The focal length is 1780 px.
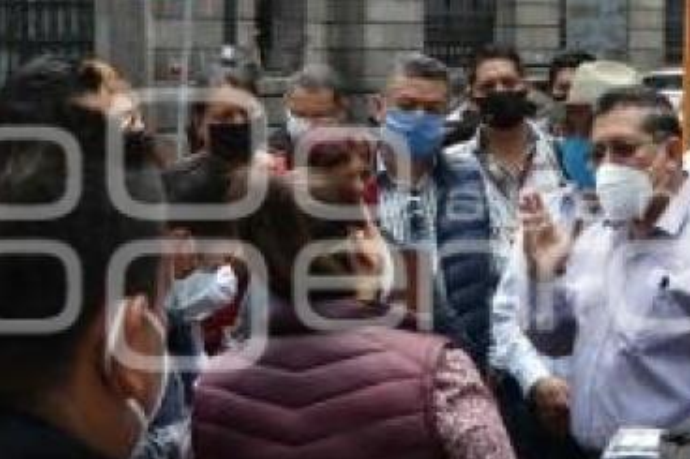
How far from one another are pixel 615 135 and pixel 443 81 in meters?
2.25

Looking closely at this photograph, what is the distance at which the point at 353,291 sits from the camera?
339 centimetres

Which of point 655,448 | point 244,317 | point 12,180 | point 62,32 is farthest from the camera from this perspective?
point 62,32

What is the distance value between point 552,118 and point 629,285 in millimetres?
4379

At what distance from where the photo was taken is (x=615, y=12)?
387 inches

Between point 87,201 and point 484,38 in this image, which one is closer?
point 87,201

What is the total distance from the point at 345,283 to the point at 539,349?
2.08m

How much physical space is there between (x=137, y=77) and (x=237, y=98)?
62.5 feet

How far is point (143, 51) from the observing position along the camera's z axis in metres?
25.3

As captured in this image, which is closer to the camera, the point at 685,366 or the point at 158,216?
the point at 158,216

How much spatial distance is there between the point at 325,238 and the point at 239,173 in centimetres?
139

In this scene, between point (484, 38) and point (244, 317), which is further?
point (484, 38)

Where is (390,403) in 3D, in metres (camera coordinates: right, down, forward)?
(0.08, 0.31, 3.21)

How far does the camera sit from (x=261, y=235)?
3.42 metres

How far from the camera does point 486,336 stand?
5.86 m

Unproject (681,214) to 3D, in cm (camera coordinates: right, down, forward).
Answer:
(90, -4, 473)

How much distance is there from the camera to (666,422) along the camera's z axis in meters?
4.61

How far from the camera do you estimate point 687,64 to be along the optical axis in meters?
11.2

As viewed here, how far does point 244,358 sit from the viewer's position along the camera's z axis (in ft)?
11.1

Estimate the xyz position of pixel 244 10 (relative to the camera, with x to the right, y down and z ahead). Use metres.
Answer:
(-1.47, -3.24, 26.49)

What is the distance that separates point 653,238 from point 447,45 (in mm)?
26421

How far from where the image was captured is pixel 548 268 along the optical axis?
5.16 m

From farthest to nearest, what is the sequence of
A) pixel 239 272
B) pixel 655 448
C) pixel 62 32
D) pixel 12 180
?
pixel 62 32 → pixel 239 272 → pixel 655 448 → pixel 12 180
